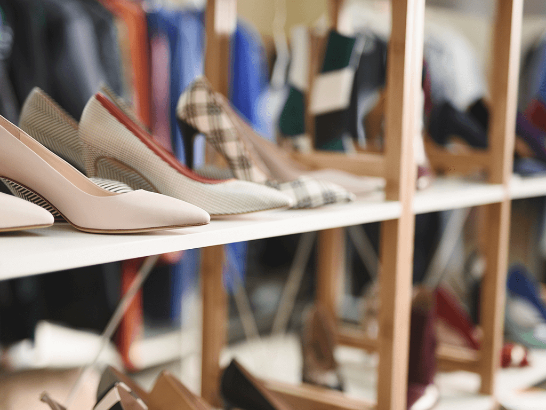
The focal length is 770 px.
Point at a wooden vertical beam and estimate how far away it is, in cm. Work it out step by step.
Pixel: (213, 321)
Endpoints: (211, 404), (214, 246)
Size in the image = sqrt((214 - 211)**2 + (404 - 246)**2) = 158 px
True size ~ 23.3 cm
Distance = focal length * true size / size in the image = 770 * 23.3 / 158 = 113.6 cm
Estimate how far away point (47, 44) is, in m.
1.414
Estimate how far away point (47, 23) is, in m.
1.400
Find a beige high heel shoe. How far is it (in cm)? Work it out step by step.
Pixel: (159, 164)
Endpoints: (79, 127), (286, 207)
Size in the image = sqrt((286 - 79)**2 + (207 - 127)**2) = 222 px
True size ~ 24.1 cm
Distance = focal length * true size / size in the image = 770 * 24.1 / 222 = 83.6 cm
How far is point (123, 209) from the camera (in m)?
0.766
